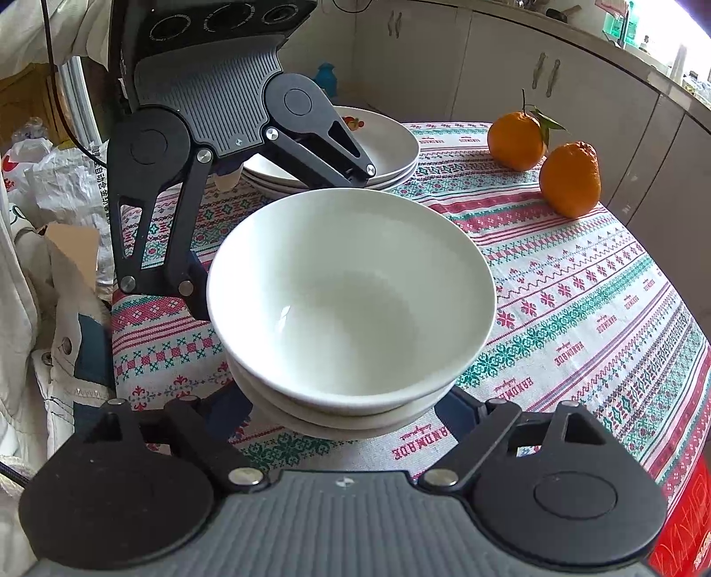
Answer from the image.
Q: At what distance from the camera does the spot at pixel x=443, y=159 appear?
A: Roughly 14.4 in.
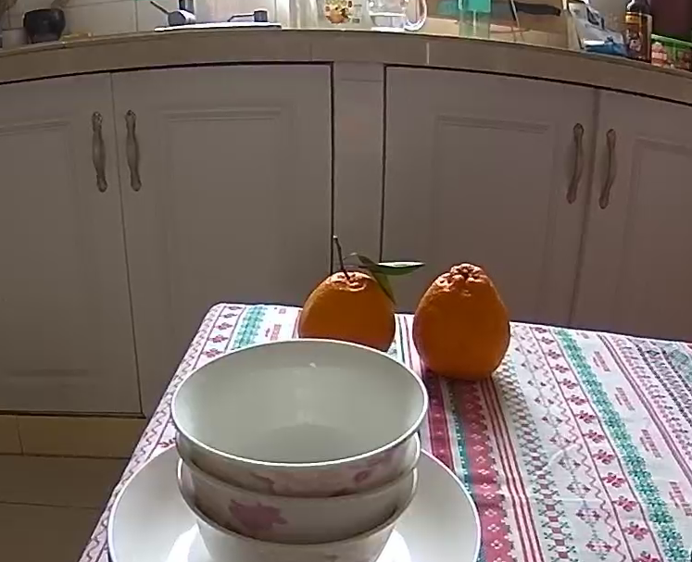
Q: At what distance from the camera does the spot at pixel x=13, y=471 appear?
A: Roughly 50.2 in.
